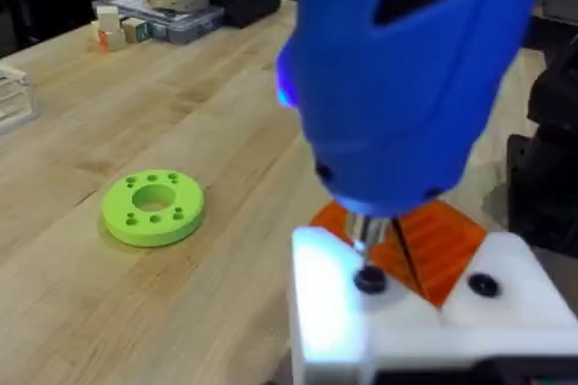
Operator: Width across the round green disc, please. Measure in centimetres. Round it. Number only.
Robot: 9
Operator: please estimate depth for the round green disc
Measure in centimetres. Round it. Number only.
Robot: 40
